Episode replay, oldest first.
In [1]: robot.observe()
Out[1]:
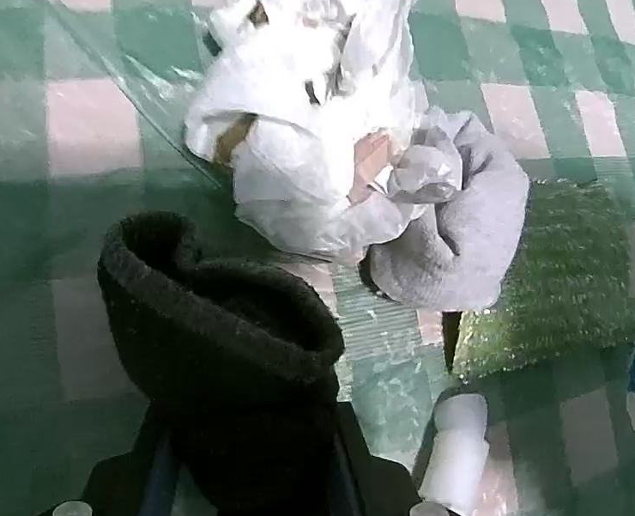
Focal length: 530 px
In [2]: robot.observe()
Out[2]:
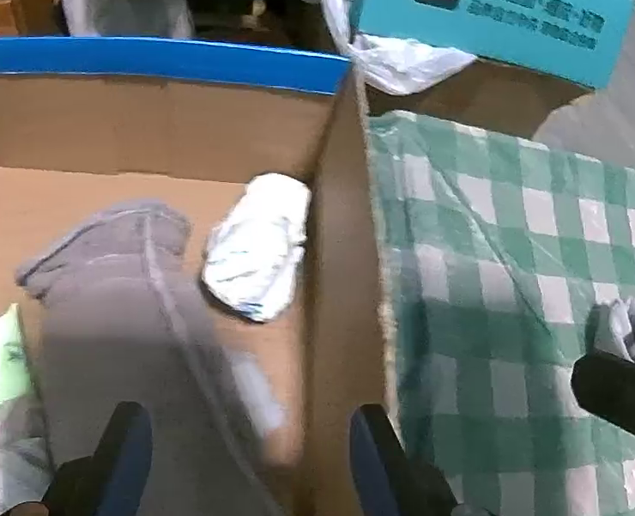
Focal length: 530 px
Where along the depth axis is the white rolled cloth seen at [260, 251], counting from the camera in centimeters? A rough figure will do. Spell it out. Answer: twenty-six centimetres
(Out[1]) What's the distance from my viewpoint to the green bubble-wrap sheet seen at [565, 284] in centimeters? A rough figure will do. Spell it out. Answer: nineteen centimetres
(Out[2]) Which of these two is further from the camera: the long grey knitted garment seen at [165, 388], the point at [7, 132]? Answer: the point at [7, 132]
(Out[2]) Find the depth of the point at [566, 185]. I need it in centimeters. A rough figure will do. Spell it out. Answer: thirty-nine centimetres
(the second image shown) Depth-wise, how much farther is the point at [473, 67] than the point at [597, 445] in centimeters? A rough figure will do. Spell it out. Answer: twenty-five centimetres
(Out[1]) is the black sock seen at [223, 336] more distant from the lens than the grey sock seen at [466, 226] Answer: no
